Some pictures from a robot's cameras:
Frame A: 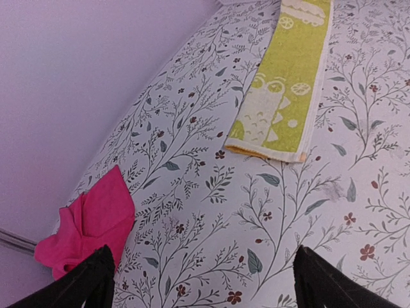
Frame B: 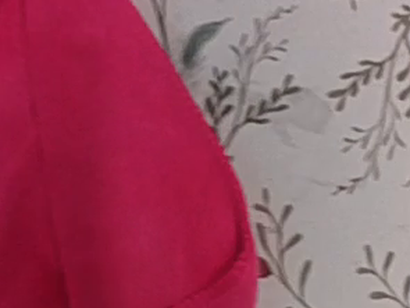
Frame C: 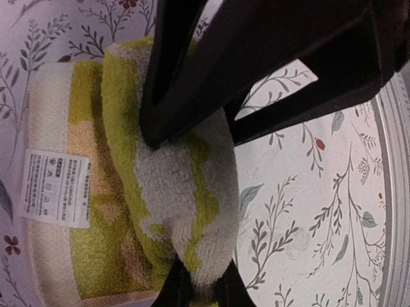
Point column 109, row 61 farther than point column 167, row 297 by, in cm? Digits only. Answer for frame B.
2.5
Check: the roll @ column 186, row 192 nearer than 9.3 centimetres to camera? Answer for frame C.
yes
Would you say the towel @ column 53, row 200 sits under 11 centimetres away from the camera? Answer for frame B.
no
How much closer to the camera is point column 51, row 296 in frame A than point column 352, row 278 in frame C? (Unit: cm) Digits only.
9.3
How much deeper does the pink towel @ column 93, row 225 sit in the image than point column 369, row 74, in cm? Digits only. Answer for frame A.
10.8
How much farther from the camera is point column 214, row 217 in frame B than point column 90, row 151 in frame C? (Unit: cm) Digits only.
7.6
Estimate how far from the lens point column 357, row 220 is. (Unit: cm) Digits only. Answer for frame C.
15.1
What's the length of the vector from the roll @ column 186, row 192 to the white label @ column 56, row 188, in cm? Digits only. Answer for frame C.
6.7
